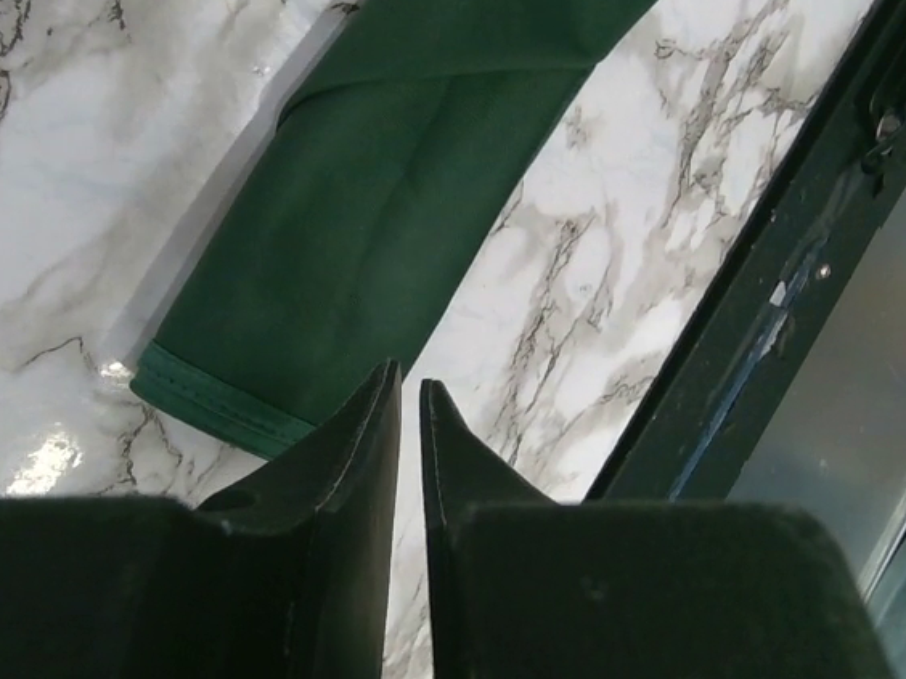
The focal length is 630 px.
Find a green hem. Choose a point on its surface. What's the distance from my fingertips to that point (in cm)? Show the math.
Where the fingertips would meet: at (404, 393), depth: about 14.9 cm
Green hem: at (167, 382), depth: about 16.6 cm
Forward = object depth - fingertip depth = 16.6 - 14.9 = 1.7 cm
Right of the fingertips: about -6.3 cm
Down from the fingertips: about -0.1 cm
Distance = sqrt(forward^2 + right^2 + down^2) = sqrt(1.7^2 + (-6.3)^2 + (-0.1)^2) = 6.5 cm
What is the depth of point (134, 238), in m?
0.169
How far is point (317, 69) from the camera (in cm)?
17.6
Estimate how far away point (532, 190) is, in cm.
24.8
